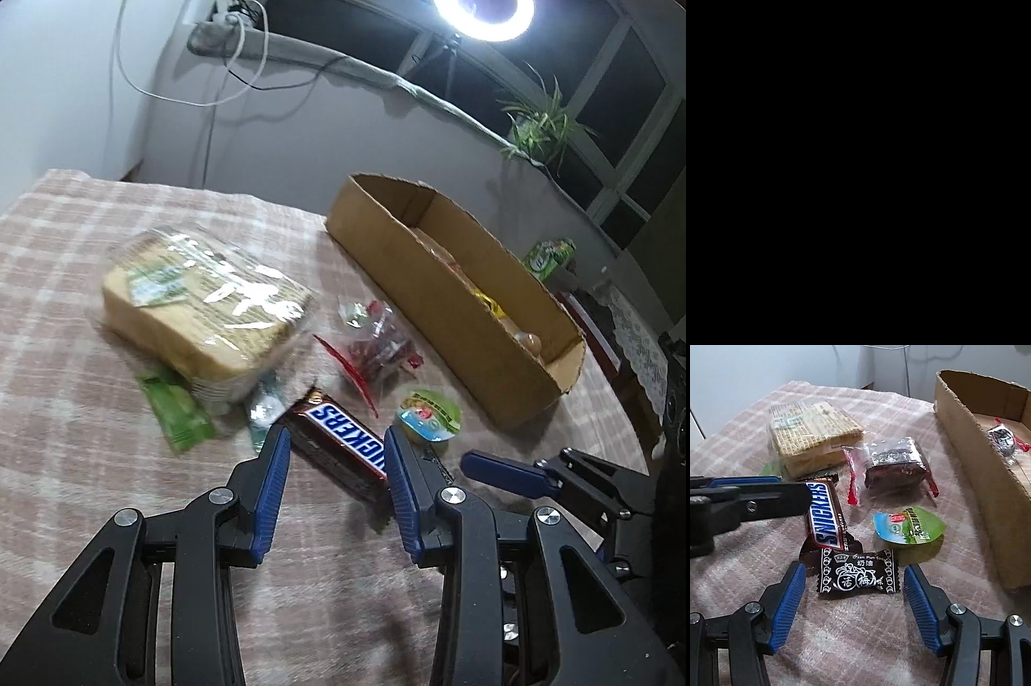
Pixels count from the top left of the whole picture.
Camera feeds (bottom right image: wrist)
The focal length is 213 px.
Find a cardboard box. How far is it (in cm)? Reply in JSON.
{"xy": [989, 447], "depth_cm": 11.2}
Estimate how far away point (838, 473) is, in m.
0.192
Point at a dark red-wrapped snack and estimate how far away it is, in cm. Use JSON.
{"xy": [896, 461], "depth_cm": 14.8}
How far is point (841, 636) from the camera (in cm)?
10.7
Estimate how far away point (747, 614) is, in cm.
6.9
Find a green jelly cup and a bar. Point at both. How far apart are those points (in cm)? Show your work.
Green jelly cup: pixel (908, 524), depth ≈ 12.9 cm
Bar: pixel (826, 516), depth ≈ 13.7 cm
Gap in the image plane ≈ 5.2 cm
Depth gap = 13.7 - 12.9 = 0.8 cm
Straight-line distance = sqrt(gap in the image plane^2 + depth gap^2) = sqrt(5.2^2 + 0.8^2) = 5.3 cm
